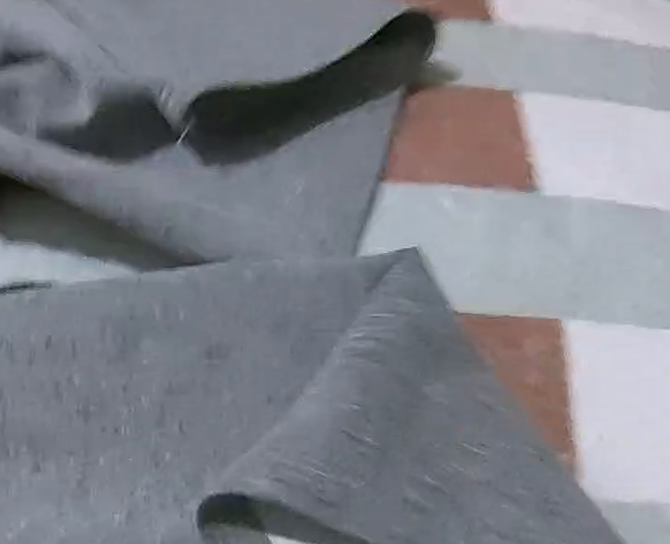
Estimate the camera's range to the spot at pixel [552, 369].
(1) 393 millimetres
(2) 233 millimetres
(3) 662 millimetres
(2)
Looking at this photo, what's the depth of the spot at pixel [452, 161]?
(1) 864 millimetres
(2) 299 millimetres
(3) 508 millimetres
(2)
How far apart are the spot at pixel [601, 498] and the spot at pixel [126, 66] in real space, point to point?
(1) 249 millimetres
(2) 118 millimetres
(1)
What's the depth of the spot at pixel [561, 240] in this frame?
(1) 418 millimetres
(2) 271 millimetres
(2)
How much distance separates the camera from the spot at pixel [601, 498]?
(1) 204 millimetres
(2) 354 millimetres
(1)
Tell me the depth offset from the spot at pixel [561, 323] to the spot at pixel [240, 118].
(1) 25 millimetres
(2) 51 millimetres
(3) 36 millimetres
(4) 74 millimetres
(2)
